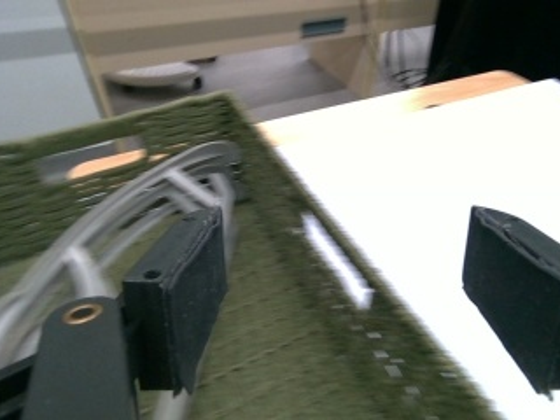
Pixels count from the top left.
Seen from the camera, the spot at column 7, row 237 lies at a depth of 13.4 in.
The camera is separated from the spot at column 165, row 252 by 3.1 in.
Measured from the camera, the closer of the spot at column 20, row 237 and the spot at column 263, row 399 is the spot at column 263, row 399.
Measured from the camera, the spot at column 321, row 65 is 80.9 in away.
